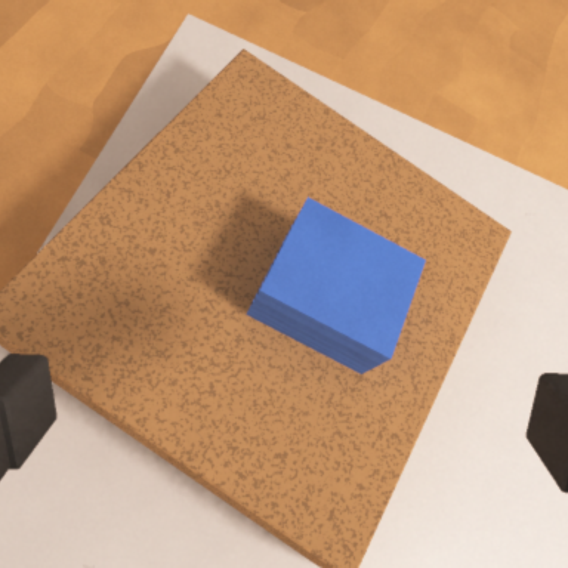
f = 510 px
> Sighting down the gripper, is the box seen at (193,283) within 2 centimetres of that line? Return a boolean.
false
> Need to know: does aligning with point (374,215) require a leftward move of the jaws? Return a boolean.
false
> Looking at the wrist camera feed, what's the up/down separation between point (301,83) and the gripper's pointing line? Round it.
up by 6 centimetres
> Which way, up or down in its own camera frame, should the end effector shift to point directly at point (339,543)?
down
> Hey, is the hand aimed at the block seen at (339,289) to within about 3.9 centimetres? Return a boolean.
true
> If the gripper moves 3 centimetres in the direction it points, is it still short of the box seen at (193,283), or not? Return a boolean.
true
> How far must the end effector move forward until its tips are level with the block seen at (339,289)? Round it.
~7 centimetres
